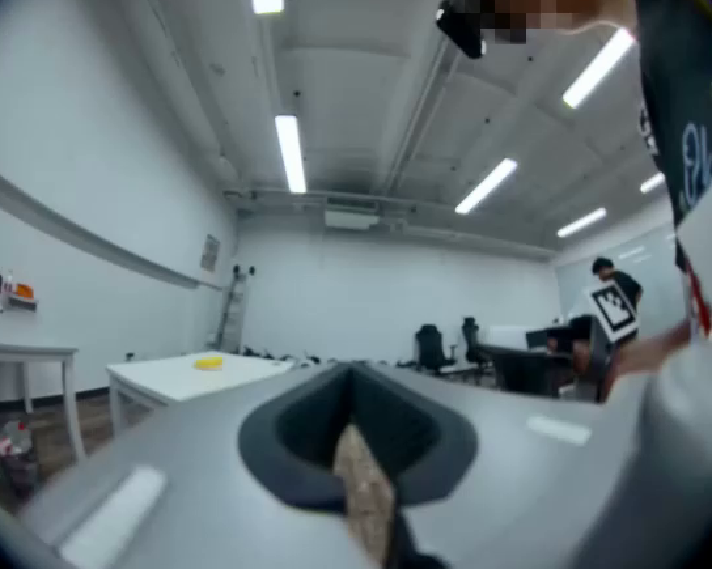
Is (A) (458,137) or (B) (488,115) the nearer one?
(B) (488,115)

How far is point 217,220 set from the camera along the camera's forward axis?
9.293ft

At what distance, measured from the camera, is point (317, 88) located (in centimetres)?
156.7

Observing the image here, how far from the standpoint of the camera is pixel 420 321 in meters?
3.88

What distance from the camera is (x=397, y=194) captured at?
12.385 ft

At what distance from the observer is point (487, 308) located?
4.17 metres

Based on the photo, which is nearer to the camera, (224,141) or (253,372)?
(253,372)

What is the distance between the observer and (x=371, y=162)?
278.3 centimetres

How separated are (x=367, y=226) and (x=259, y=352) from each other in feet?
10.30

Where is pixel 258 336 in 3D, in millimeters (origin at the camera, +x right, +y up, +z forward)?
(-1774, -985, 3354)

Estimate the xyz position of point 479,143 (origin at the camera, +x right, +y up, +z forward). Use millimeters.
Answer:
(1975, 2178, 2355)

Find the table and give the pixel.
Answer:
[177, 381]

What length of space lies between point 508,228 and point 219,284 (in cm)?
679.3

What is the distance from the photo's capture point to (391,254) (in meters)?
4.04

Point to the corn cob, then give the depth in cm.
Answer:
[207,362], 80.7 cm

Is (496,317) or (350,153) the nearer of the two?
(350,153)

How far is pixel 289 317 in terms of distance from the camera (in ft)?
11.54

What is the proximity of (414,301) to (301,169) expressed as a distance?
313.2 cm

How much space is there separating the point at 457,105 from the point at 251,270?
420.6 cm
